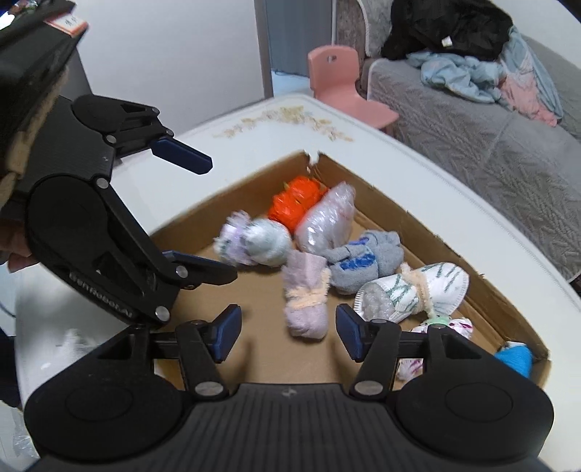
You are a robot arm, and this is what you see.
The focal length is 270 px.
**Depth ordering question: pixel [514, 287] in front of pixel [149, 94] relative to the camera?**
Yes

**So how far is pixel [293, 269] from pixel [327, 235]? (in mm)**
47mm

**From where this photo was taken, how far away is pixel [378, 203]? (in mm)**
243mm

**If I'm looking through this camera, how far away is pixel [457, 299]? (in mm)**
185mm

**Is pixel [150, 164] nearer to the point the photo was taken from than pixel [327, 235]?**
No

